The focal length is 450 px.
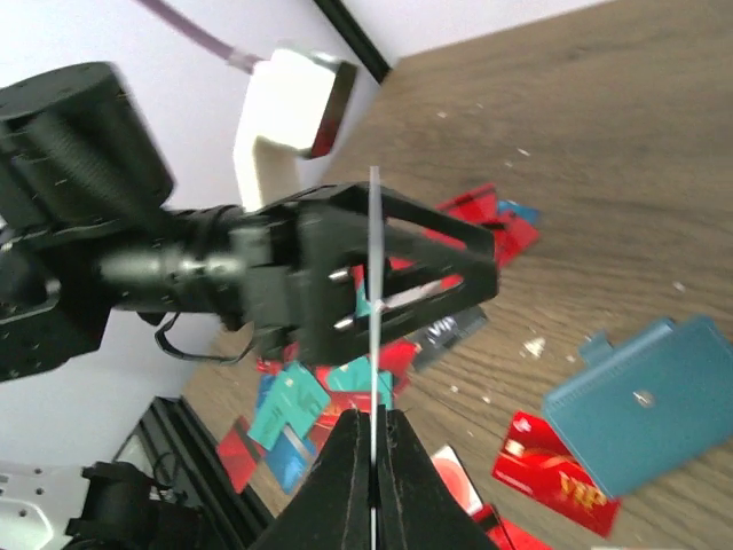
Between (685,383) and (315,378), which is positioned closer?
(685,383)

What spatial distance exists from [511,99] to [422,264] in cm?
46.5

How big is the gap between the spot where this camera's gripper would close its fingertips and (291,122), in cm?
13.1

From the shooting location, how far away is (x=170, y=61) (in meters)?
0.660

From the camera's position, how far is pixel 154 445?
26.11 inches

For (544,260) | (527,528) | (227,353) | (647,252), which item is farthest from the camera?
(227,353)

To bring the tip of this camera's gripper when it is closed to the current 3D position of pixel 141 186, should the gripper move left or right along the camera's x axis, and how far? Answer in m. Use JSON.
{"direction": "left", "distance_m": 0.101}

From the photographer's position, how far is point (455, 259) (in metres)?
0.176

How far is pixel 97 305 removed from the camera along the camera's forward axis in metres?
0.231

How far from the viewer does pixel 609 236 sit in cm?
37.5

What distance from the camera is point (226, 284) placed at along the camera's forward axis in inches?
8.26

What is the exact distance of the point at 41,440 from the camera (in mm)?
660

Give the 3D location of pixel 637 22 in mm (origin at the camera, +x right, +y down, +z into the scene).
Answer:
(299, -277, 484)

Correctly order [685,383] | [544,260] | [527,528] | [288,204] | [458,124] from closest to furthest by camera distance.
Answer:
[288,204], [685,383], [527,528], [544,260], [458,124]

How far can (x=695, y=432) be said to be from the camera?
256 mm

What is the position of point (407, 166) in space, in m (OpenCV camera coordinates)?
(0.060, -0.151, 0.626)

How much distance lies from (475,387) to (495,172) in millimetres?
253

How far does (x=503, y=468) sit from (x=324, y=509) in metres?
0.316

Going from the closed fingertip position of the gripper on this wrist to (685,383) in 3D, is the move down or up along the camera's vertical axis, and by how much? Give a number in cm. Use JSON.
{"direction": "down", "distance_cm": 2.8}

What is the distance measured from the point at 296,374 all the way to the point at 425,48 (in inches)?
23.40

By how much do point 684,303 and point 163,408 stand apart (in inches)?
27.62

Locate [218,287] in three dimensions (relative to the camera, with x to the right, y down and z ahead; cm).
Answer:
(-6.9, 0.6, 21.1)

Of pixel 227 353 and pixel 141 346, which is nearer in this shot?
pixel 227 353

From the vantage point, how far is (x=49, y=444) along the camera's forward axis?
2.190 ft

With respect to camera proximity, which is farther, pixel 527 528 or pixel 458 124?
pixel 458 124

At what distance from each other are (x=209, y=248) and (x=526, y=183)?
1.189 feet

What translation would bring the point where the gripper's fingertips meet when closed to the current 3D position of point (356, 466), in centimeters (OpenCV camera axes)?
(-0.3, -0.4, -2.5)
